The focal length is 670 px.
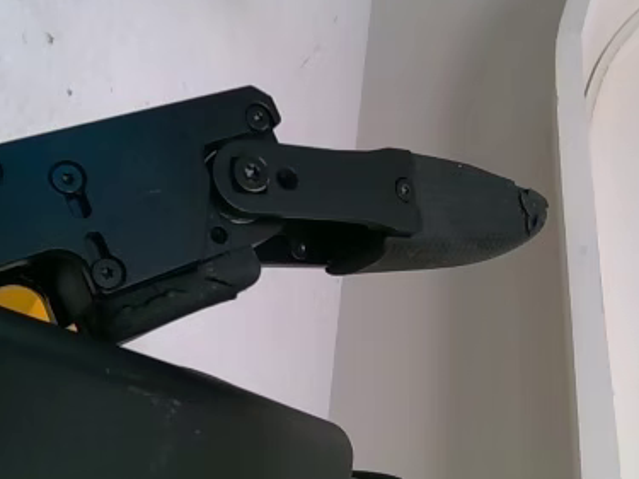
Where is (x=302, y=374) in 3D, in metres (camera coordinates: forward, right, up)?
(0.647, -0.017, -0.131)

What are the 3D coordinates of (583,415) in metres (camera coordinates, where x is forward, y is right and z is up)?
(0.633, 0.249, -0.166)

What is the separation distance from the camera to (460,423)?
28.51 inches

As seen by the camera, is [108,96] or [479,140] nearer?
[108,96]

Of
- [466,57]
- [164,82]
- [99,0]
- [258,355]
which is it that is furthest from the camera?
[466,57]

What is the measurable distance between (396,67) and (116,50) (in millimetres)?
714

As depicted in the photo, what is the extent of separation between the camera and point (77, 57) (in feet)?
1.072

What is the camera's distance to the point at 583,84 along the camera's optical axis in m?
0.836

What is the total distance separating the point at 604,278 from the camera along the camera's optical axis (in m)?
0.785

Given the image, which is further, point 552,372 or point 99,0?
point 552,372

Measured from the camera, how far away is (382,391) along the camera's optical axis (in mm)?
758

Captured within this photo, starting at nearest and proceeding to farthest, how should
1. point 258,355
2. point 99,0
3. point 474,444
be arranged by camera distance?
point 99,0
point 258,355
point 474,444

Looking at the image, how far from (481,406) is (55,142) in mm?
709

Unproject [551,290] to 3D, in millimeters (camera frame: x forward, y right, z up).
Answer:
(775, 266, -59)

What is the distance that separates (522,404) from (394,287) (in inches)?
7.88

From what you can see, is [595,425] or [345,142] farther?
[345,142]

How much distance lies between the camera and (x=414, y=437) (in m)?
0.727

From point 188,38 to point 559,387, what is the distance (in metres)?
0.527

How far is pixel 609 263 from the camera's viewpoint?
79.3 cm

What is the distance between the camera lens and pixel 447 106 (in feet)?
3.156

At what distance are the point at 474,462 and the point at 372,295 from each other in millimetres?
225

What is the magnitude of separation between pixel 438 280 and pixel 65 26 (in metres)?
0.579

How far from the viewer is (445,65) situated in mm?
1004
